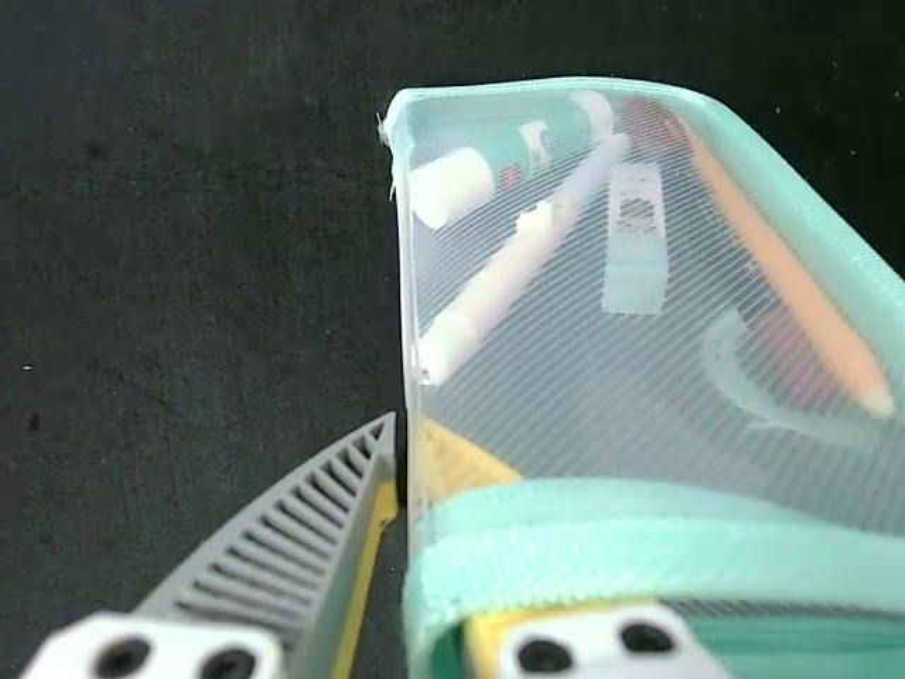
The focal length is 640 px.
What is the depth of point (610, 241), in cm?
23.0
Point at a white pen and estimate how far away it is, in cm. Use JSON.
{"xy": [495, 283], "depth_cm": 22.1}
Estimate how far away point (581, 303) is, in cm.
21.9
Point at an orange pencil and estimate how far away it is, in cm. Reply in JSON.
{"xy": [785, 283], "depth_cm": 20.0}
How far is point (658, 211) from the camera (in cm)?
23.2
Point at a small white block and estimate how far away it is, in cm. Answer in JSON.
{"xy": [632, 234], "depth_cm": 23.0}
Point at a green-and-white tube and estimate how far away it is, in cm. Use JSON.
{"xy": [523, 149], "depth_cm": 24.3}
